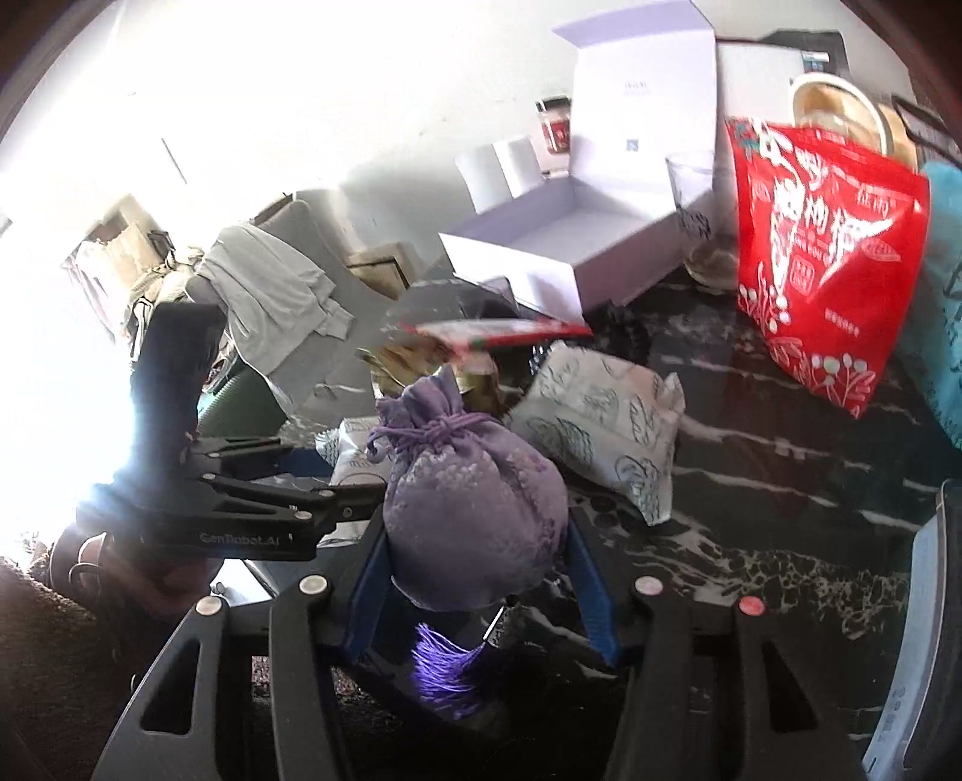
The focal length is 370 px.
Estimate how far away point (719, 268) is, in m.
0.25
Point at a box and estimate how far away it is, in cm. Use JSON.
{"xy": [593, 237], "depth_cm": 39.2}
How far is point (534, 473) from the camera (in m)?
0.11
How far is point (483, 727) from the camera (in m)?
0.13
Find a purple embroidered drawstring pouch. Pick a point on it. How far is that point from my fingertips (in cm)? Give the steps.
Where the fingertips would meet: at (481, 519), depth ~ 12.9 cm
Purple embroidered drawstring pouch: at (475, 505), depth ~ 9.8 cm
Forward = object depth - fingertip depth = 9.8 - 12.9 = -3.1 cm
Right of the fingertips ~ -0.2 cm
Down from the fingertips ~ -1.3 cm
Straight-line distance = sqrt(forward**2 + right**2 + down**2) = sqrt((-3.1)**2 + (-0.2)**2 + (-1.3)**2) = 3.4 cm
